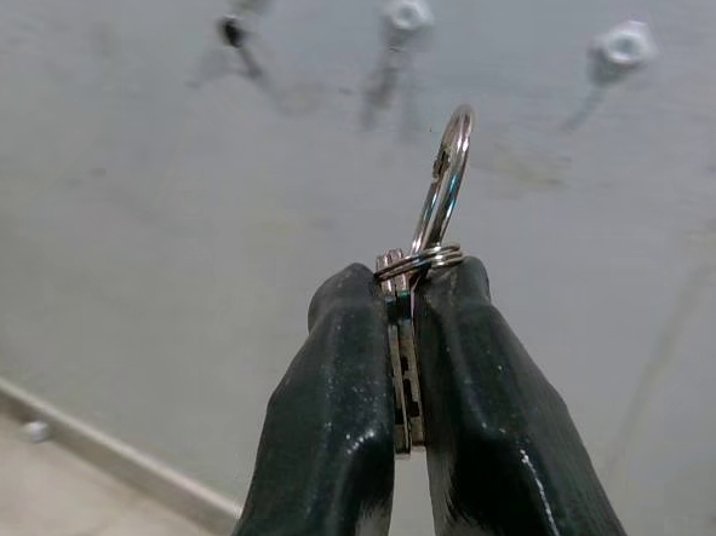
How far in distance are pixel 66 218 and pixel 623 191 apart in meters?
0.88

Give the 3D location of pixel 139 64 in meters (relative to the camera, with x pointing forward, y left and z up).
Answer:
(0.771, 0.351, 0.327)

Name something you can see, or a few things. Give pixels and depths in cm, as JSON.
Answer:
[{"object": "keys", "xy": [402, 353], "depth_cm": 8.6}]

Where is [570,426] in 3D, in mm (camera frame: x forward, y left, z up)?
(63, -27, -21)

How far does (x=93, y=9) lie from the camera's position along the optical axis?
777 millimetres

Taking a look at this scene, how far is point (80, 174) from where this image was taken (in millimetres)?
832

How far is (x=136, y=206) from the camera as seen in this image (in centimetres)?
81.7

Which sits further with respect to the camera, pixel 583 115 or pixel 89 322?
pixel 89 322

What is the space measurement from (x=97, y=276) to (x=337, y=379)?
0.92 meters

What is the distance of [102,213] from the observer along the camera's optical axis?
2.740 feet

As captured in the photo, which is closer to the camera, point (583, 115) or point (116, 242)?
point (583, 115)

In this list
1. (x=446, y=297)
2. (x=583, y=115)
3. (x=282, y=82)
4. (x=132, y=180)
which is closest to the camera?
(x=446, y=297)

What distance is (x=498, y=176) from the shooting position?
605 millimetres

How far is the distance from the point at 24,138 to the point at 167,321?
415 millimetres

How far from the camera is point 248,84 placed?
2.287 feet

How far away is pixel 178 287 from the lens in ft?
2.70

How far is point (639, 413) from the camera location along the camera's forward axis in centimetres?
62.2

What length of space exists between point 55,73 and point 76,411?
2.085 ft
